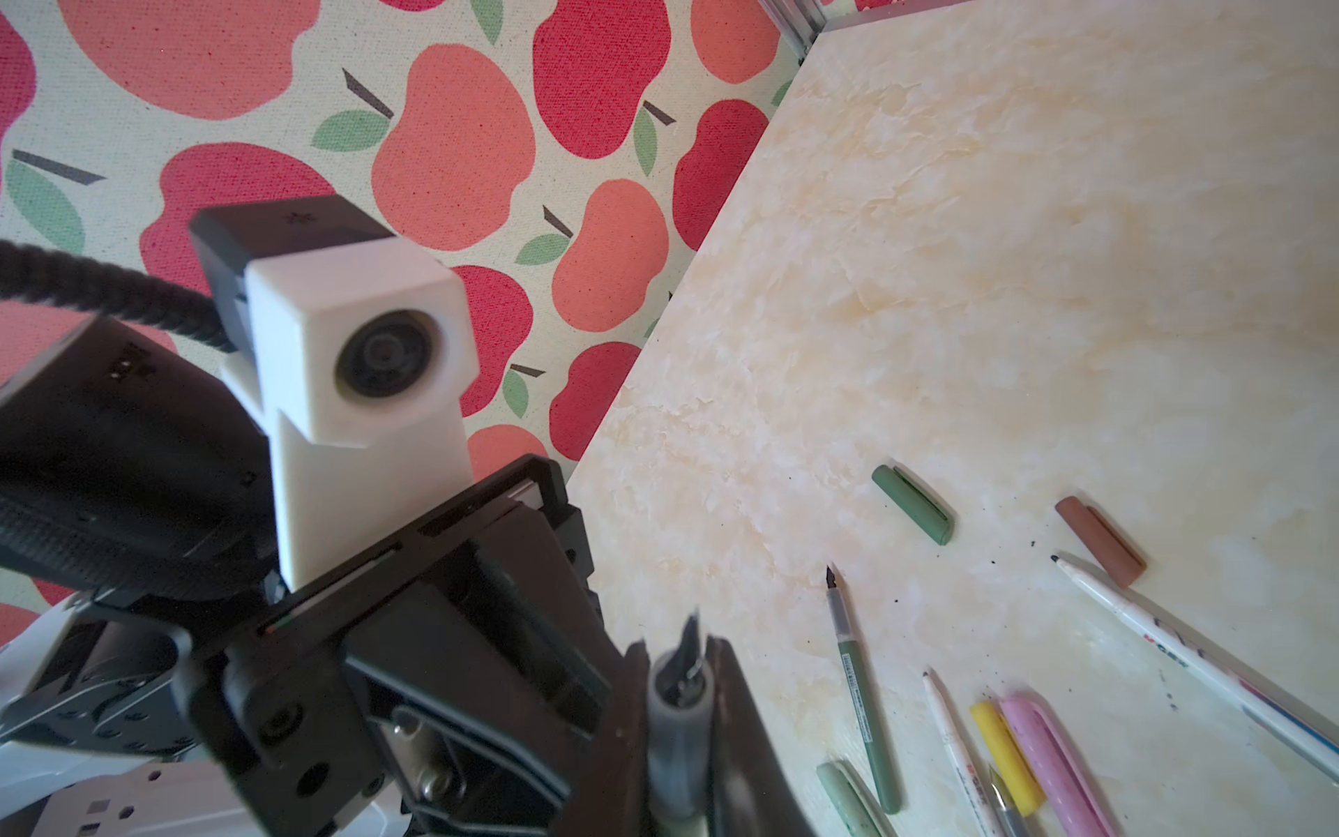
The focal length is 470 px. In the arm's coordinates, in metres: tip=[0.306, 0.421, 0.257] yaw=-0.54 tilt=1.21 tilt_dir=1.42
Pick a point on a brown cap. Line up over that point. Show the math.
Brown cap: pixel (1118, 559)
Spot straight below the gripper: (1009, 695)
Gap right in the image ≈ 0.064 m
Gap up in the image ≈ 0.049 m
Image right, in the arm's axes = (cos(yaw), sin(yaw)) = (cos(-0.54), sin(-0.54)) = (0.858, -0.514)
Image up, in the arm's axes = (-sin(yaw), cos(yaw)) = (0.514, 0.858)
Move = gap right × image right + gap up × image up = 0.064 × (0.858, -0.514) + 0.049 × (0.514, 0.858) = (0.080, 0.009) m
New position = tip + move = (0.306, 0.421) + (0.080, 0.009) = (0.386, 0.430) m
Length of the move = √(0.080² + 0.009²) = 0.081 m
Lined up before moving (within 0.02 m)? 0.081 ≥ 0.02, so no
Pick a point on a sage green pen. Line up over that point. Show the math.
Sage green pen: pixel (853, 658)
Spot straight below the gripper: (1009, 695)
Gap right in the image ≈ -0.078 m
Gap up in the image ≈ 0.022 m
Image right, in the arm's axes = (cos(yaw), sin(yaw)) = (cos(-0.54), sin(-0.54)) = (0.858, -0.514)
Image up, in the arm's axes = (-sin(yaw), cos(yaw)) = (0.514, 0.858)
Move = gap right × image right + gap up × image up = -0.078 × (0.858, -0.514) + 0.022 × (0.514, 0.858) = (-0.056, 0.059) m
New position = tip + move = (0.306, 0.421) + (-0.056, 0.059) = (0.250, 0.480) m
Length of the move = √((-0.056)² + 0.059²) = 0.081 m
Lined up before moving (within 0.02 m)? 0.081 ≥ 0.02, so no
